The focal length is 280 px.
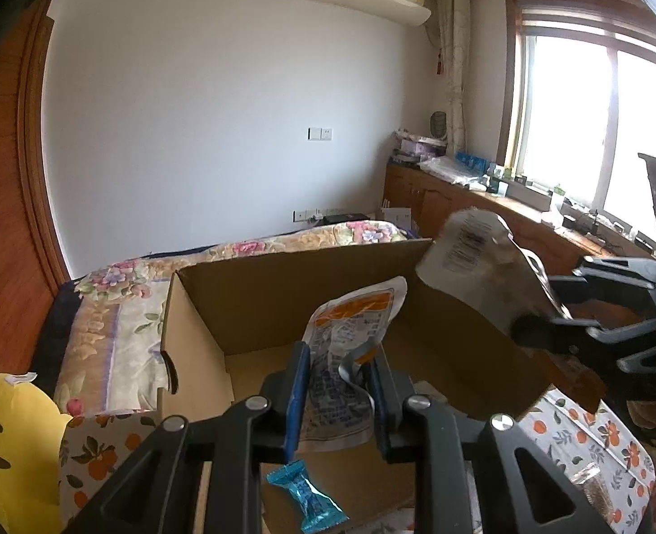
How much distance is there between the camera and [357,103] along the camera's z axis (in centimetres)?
173.5

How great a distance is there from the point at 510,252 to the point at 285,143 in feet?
5.95

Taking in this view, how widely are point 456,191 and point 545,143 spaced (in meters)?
0.81

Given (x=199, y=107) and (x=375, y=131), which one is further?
(x=375, y=131)

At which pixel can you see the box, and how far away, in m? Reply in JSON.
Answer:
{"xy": [260, 296], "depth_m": 0.281}

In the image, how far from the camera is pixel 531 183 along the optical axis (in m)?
1.37

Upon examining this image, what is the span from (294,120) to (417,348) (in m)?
1.72

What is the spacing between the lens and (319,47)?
4.648ft

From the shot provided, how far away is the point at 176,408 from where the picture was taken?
131 millimetres

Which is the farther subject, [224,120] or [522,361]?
[224,120]

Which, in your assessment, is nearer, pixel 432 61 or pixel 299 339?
pixel 299 339

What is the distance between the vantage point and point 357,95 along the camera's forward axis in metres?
1.70

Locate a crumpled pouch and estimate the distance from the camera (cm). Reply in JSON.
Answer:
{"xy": [341, 363], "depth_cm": 10.4}

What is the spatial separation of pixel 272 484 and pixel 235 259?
205 millimetres

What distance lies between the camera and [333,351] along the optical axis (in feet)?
0.36

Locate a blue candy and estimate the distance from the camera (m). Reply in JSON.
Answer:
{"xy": [307, 496], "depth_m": 0.159}

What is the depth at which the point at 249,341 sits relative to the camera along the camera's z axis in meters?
0.30

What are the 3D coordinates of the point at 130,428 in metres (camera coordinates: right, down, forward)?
(-0.207, 0.162, 0.194)

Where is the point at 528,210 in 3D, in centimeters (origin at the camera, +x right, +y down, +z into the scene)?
(112.6, -33.6, 123.7)

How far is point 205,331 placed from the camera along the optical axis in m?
0.26
